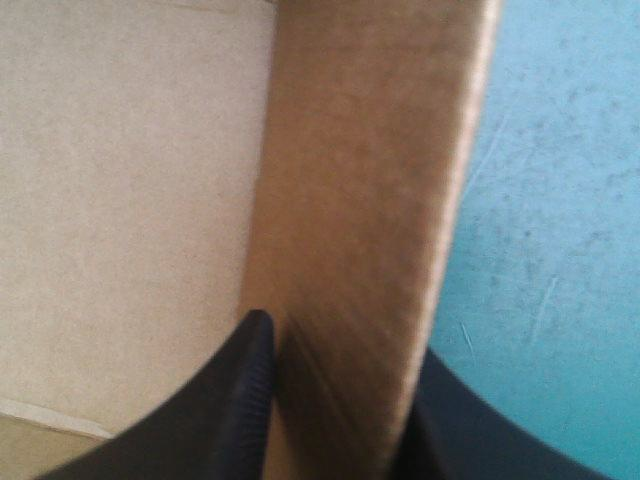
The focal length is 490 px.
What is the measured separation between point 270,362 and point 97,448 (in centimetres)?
4.8

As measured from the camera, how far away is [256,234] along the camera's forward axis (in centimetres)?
17.1

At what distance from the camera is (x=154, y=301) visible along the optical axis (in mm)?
188

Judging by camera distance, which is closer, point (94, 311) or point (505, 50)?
point (505, 50)

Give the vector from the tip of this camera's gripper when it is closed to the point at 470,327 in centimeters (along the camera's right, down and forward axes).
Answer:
(5.3, 0.8, 5.6)

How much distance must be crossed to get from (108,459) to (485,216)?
141 millimetres

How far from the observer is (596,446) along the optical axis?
0.180m

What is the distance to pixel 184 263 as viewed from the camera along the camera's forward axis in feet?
0.607

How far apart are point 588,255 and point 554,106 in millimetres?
52

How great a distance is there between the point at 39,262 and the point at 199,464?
0.158 meters

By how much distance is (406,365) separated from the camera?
0.265 feet

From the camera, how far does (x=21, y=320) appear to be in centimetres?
19.4

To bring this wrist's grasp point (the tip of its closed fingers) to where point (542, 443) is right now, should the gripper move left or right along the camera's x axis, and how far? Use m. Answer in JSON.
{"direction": "right", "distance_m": 0.030}

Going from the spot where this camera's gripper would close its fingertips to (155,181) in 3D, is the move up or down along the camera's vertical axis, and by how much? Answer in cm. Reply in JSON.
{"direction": "up", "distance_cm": 4.5}

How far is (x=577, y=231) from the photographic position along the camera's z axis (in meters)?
0.169

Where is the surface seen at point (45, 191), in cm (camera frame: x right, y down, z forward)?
(-10.2, -0.9, 18.5)

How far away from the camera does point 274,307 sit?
0.456ft

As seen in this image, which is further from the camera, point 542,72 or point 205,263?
point 205,263

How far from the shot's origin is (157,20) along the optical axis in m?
0.173

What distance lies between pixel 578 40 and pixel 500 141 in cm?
3.9

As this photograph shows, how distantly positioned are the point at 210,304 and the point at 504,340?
4.25 inches

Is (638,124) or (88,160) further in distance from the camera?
(88,160)

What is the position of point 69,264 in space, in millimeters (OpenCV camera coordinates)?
(-95, 18, 189)

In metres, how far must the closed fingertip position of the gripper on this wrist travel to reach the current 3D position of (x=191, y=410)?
0.050

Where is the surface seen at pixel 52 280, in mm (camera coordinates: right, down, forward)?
(-102, 24, 190)
